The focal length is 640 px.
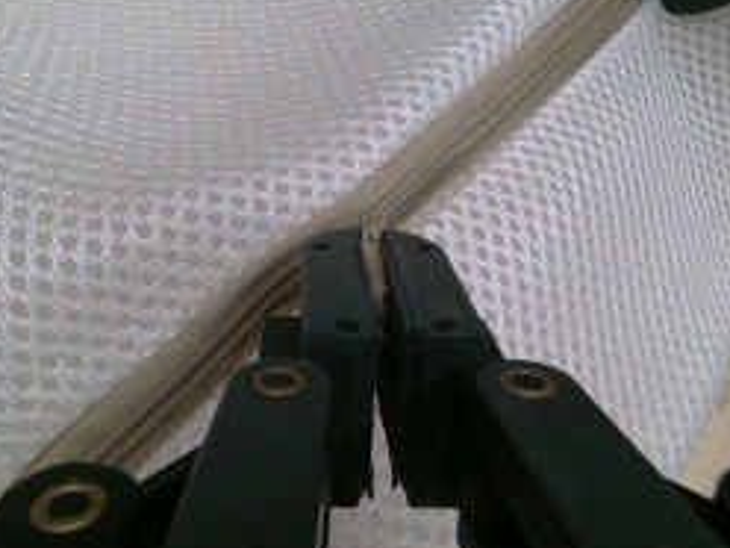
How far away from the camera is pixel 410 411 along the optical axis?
0.265ft

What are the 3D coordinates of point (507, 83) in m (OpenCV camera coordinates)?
(0.034, -0.045, 0.155)

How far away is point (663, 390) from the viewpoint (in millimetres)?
154

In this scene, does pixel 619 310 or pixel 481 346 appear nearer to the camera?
pixel 481 346

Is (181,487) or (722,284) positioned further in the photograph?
(722,284)

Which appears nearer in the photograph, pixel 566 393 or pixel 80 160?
pixel 566 393

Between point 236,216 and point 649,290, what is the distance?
10.8 centimetres

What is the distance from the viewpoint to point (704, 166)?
0.620 feet

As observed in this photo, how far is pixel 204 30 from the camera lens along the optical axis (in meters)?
0.159

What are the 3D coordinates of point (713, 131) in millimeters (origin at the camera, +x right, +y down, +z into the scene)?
(102, -42, 194)

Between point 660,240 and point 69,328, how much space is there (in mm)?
145

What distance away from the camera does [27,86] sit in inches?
5.05

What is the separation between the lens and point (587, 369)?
139mm

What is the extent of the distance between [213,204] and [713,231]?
143 mm

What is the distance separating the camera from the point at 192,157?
0.119 m

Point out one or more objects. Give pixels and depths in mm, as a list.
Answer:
- beige zipper [495,122]: 153 mm

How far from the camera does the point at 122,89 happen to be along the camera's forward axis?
0.136 m
